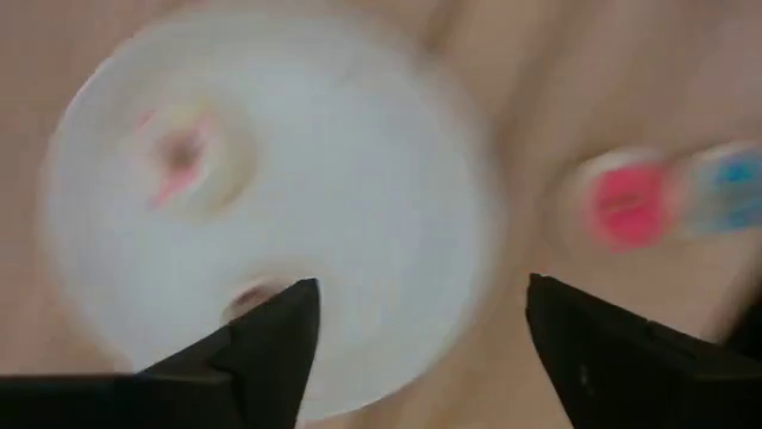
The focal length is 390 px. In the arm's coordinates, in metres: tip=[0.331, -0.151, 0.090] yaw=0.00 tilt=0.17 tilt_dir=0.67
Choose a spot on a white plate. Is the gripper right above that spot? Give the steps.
White plate: pixel (358, 179)
Spot straight below the gripper: (382, 216)
Gap right in the image: about -0.011 m
Gap up in the image: about 0.018 m
Image right, in the arm's axes = (cos(yaw), sin(yaw)) = (cos(0.00), sin(0.00)) = (1.000, 0.000)
Image up, in the arm's axes = (-sin(yaw), cos(yaw)) = (0.000, 1.000)
Move = gap right * image right + gap up * image up = -0.011 * (1.000, 0.000) + 0.018 * (0.000, 1.000) = (-0.011, 0.018) m
New position = tip + move = (0.331, -0.151) + (-0.011, 0.018) = (0.320, -0.133) m
Distance to move = sqrt((-0.011)^2 + 0.018^2) = 0.021 m
Lined up (within 0.02 m)? 0.021 >= 0.02, so no
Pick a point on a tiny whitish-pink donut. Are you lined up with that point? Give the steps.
Tiny whitish-pink donut: pixel (180, 148)
Spot straight below the gripper: (382, 216)
Gap right in the image: about -0.090 m
Gap up in the image: about 0.035 m
Image right, in the arm's axes = (cos(yaw), sin(yaw)) = (cos(0.00), sin(0.00)) = (1.000, 0.000)
Image up, in the arm's axes = (-sin(yaw), cos(yaw)) = (0.000, 1.000)
Move = gap right * image right + gap up * image up = -0.090 * (1.000, 0.000) + 0.035 * (0.000, 1.000) = (-0.090, 0.035) m
New position = tip + move = (0.331, -0.151) + (-0.090, 0.035) = (0.241, -0.116) m
Distance to move = sqrt((-0.090)^2 + 0.035^2) = 0.097 m
Lined up (within 0.02 m)? 0.097 >= 0.02, so no
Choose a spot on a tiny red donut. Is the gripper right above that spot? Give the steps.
Tiny red donut: pixel (625, 203)
Spot straight below the gripper: (382, 216)
Gap right in the image: about 0.125 m
Gap up in the image: about 0.004 m
Image right, in the arm's axes = (cos(yaw), sin(yaw)) = (cos(0.00), sin(0.00)) = (1.000, 0.000)
Image up, in the arm's axes = (-sin(yaw), cos(yaw)) = (0.000, 1.000)
Move = gap right * image right + gap up * image up = 0.125 * (1.000, 0.000) + 0.004 * (0.000, 1.000) = (0.125, 0.004) m
New position = tip + move = (0.331, -0.151) + (0.125, 0.004) = (0.456, -0.147) m
Distance to move = sqrt(0.125^2 + 0.004^2) = 0.125 m
Lined up (within 0.02 m)? 0.125 >= 0.02, so no
